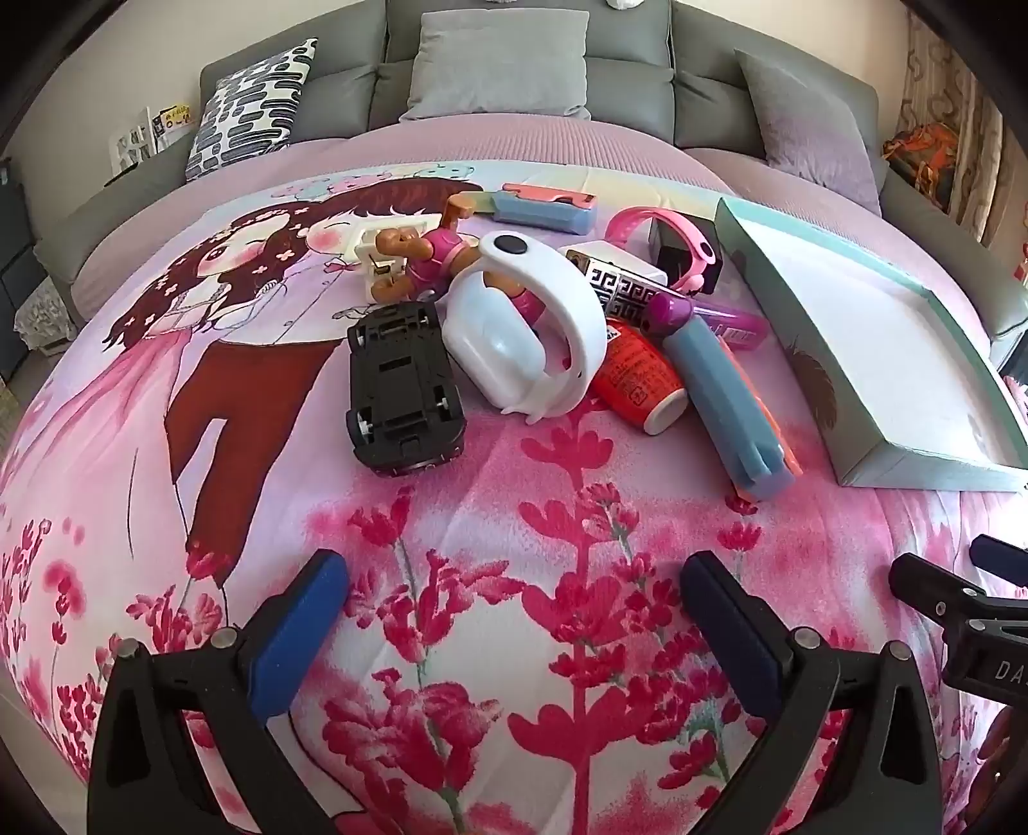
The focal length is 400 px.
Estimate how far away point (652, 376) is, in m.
0.130
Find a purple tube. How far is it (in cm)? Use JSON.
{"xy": [726, 322], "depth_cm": 14.8}
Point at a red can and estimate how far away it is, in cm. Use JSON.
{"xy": [637, 376], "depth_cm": 13.1}
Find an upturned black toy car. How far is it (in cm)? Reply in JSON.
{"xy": [403, 386], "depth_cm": 11.6}
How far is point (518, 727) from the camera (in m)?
0.078
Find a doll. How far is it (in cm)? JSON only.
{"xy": [425, 254], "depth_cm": 14.7}
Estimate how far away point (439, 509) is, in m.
0.117
